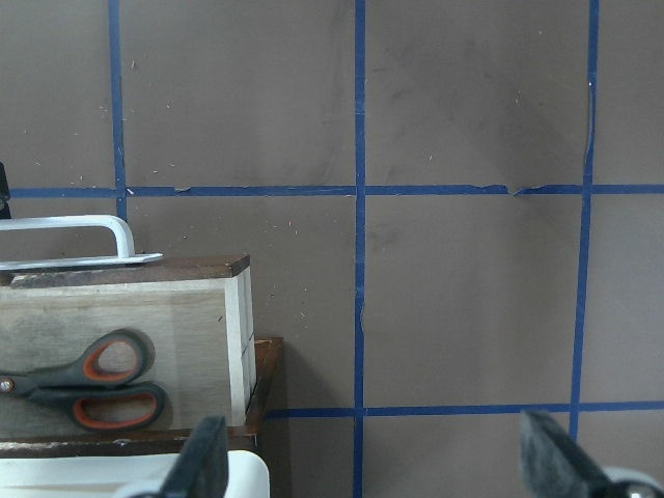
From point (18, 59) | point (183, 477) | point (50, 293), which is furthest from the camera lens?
point (18, 59)

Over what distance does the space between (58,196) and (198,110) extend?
0.169 meters

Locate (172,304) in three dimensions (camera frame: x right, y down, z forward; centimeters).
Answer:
(-12.7, 4.4, 38.1)

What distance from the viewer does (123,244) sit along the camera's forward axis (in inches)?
15.30

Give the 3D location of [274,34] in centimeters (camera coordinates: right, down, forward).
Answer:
(-6.0, -21.4, 48.2)

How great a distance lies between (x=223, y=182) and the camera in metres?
0.497

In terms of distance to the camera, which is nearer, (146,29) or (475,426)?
(146,29)

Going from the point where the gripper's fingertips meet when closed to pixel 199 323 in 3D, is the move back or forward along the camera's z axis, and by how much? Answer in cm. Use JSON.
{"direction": "forward", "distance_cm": 22.1}

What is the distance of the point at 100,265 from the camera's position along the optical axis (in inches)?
14.89

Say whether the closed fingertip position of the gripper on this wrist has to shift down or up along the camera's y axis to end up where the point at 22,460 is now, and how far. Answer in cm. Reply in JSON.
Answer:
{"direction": "down", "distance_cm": 7.2}

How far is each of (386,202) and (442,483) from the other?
318 millimetres

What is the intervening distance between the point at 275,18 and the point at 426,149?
0.201 metres

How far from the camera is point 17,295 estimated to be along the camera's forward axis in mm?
377

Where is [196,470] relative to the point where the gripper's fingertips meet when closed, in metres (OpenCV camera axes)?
(-0.045, -0.005, -0.045)

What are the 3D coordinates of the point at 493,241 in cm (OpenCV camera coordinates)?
(16.8, -0.8, 51.0)

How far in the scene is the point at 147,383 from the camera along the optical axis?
1.252 feet

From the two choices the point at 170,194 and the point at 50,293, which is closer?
the point at 50,293

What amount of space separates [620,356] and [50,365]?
559 mm

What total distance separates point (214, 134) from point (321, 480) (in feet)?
1.279

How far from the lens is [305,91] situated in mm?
489

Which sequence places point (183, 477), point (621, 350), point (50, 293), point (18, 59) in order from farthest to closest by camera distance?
point (621, 350) → point (18, 59) → point (50, 293) → point (183, 477)

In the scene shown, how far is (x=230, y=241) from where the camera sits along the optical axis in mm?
504

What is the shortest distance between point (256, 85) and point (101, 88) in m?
0.156

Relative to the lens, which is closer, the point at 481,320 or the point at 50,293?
the point at 50,293

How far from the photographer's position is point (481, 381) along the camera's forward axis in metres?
0.525

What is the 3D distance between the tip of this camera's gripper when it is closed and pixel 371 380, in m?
0.373

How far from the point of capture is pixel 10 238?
49.7 centimetres
